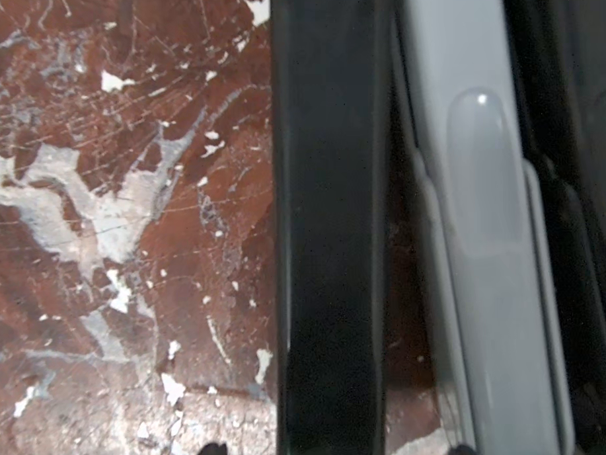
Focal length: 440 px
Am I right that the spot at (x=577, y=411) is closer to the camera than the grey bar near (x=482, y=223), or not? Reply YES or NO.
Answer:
NO.
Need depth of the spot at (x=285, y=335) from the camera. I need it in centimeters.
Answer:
10.4 centimeters.
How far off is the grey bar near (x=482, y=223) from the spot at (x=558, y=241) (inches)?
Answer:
1.0 inches.
